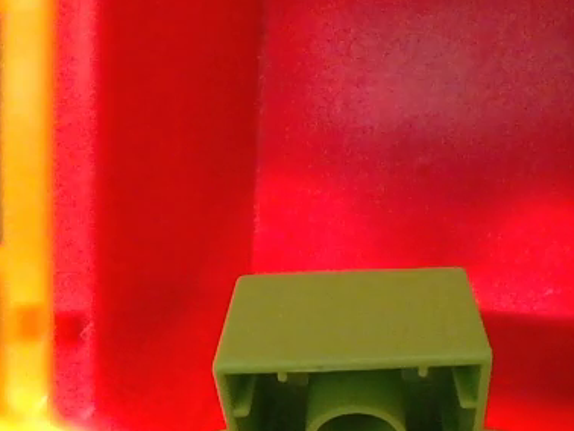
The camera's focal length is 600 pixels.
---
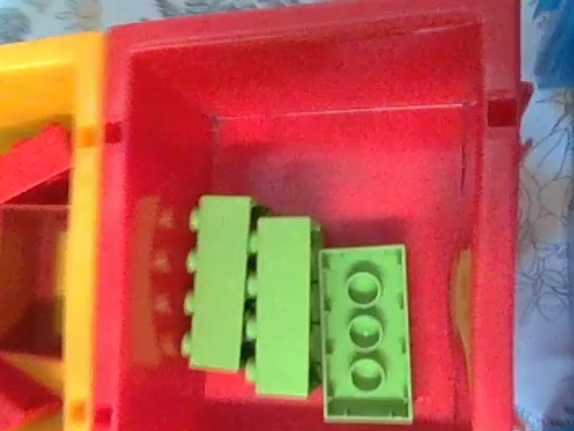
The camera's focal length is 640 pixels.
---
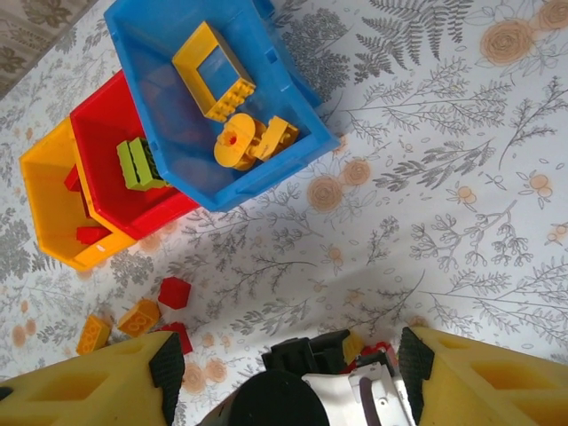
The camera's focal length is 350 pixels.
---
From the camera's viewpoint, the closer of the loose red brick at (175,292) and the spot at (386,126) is the spot at (386,126).
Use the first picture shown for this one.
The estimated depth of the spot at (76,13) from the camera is 4.4 in.
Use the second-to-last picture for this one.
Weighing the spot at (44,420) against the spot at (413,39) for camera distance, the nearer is the spot at (413,39).
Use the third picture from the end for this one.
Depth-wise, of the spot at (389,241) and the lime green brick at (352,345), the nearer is the lime green brick at (352,345).
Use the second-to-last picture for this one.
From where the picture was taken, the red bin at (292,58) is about 8.1 in away.
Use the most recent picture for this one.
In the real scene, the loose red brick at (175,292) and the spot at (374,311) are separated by 9.7 in, point to point.
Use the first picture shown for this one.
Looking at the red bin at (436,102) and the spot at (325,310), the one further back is the red bin at (436,102).
